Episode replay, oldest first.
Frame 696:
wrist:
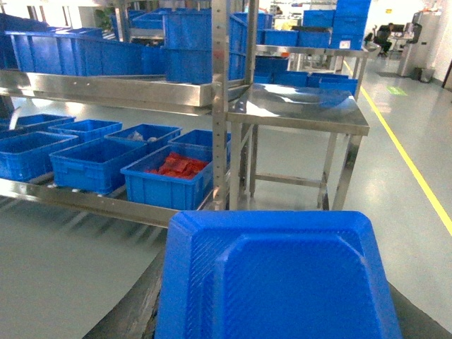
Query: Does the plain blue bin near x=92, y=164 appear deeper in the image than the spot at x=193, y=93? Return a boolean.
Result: True
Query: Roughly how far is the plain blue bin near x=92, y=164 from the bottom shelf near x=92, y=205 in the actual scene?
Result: 20.1 centimeters
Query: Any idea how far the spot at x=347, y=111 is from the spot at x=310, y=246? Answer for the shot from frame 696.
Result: 128.0 centimeters
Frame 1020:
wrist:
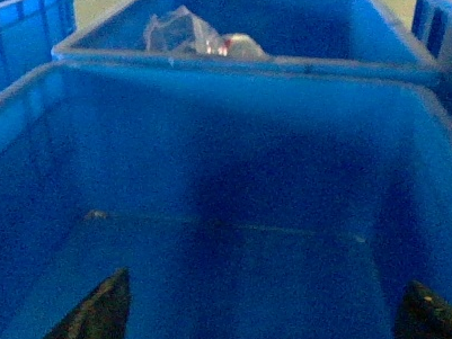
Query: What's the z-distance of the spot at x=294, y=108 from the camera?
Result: 39.8 centimeters
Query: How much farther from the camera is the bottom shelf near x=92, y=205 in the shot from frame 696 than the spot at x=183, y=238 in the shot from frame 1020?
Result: 92.6 centimeters
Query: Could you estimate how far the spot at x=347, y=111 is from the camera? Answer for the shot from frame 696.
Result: 121.8 centimeters
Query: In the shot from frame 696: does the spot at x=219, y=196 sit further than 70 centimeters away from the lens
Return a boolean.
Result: True
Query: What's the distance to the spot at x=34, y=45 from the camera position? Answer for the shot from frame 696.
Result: 112.5 centimeters
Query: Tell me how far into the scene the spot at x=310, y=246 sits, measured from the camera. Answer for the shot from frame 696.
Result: 6.6 centimeters
